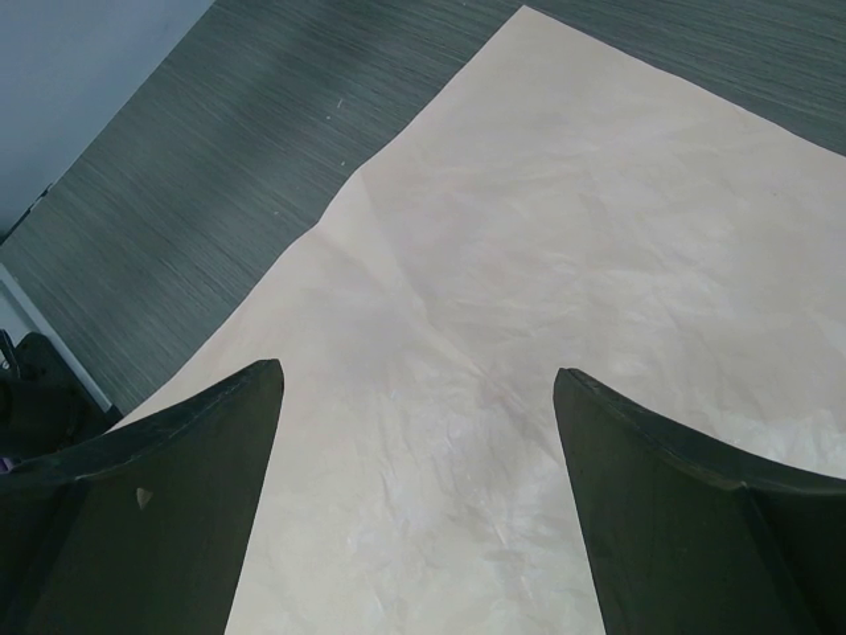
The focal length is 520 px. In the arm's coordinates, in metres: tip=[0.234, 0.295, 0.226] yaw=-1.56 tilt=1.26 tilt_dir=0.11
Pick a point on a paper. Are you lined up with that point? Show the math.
Paper: at (579, 211)
Where the gripper would land if it went straight down: (514, 455)
Offset right in the picture ≈ 0.057 m
Offset up in the picture ≈ 0.168 m
Picture right, in the arm's axes = (cos(yaw), sin(yaw)) = (cos(-1.56), sin(-1.56)) = (0.011, -1.000)
Picture up, in the arm's axes = (-sin(yaw), cos(yaw)) = (1.000, 0.011)
Move = offset right × picture right + offset up × picture up = 0.057 × (0.011, -1.000) + 0.168 × (1.000, 0.011) = (0.169, -0.055) m
Target = tip + move = (0.234, 0.295) + (0.169, -0.055) = (0.403, 0.240) m
Distance to move = √(0.169² + (-0.055)²) = 0.178 m
Lined up (within 0.02 m)? 0.178 ≥ 0.02, so no
